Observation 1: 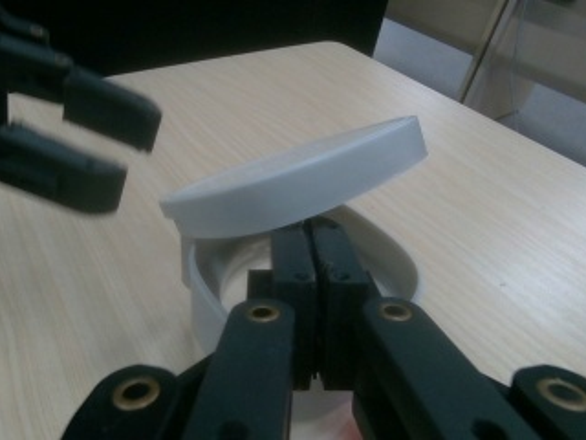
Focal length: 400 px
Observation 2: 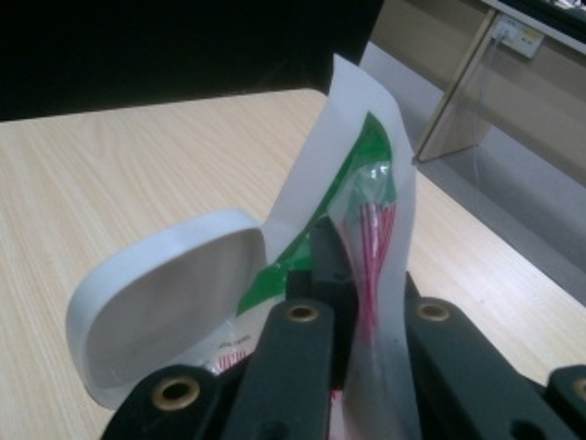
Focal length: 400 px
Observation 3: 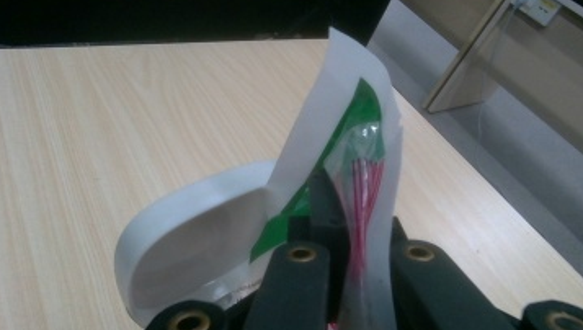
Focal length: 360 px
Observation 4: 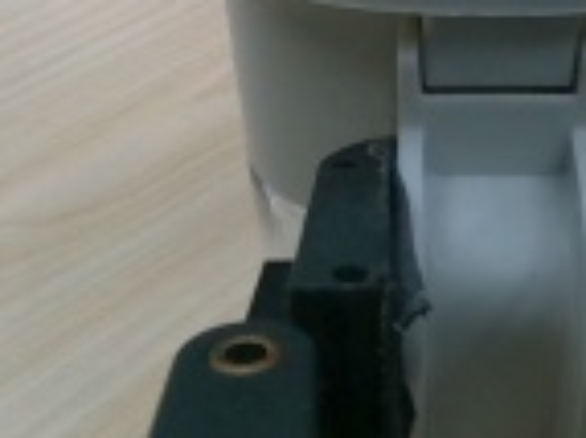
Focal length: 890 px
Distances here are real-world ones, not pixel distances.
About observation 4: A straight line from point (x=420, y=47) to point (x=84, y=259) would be 15 cm long.
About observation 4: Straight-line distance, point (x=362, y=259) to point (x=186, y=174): 17 cm.
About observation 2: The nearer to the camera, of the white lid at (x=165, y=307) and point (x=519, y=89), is the white lid at (x=165, y=307).
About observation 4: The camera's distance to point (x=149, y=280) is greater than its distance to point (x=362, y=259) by 14 cm.
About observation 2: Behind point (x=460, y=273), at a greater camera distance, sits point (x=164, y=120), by 7 cm.
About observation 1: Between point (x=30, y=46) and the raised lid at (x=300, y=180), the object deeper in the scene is point (x=30, y=46).
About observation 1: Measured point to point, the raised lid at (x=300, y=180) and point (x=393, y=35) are 244 cm apart.
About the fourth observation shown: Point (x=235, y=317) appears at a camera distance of 21 cm.
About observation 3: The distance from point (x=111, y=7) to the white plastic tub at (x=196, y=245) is 77 cm.
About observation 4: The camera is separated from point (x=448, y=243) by 9 cm.
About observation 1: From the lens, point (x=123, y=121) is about 17 cm away.
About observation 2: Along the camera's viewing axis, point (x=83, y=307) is 11 cm out.
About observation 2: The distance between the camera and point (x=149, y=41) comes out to 80 cm.
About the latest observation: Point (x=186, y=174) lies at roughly 24 cm from the camera.
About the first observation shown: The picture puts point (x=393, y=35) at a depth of 225 cm.
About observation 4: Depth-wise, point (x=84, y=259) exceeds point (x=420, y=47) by 13 cm.
